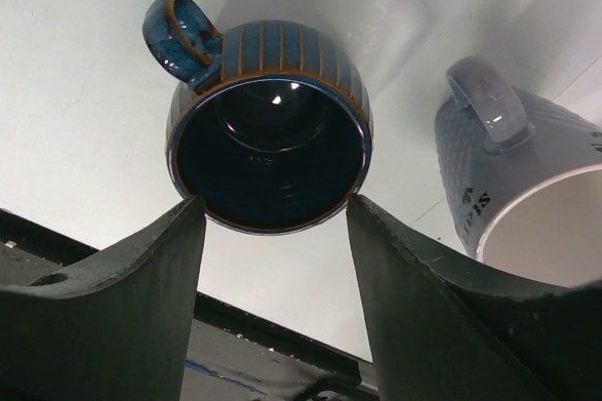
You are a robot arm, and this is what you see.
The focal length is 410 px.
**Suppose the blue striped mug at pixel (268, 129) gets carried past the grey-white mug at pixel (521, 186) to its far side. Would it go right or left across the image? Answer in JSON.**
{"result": "right"}

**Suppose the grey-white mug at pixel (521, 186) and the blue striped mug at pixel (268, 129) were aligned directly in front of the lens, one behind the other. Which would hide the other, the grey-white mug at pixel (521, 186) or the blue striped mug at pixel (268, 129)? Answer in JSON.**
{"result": "the grey-white mug"}

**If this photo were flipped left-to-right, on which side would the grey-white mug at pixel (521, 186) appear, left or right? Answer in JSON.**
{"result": "left"}

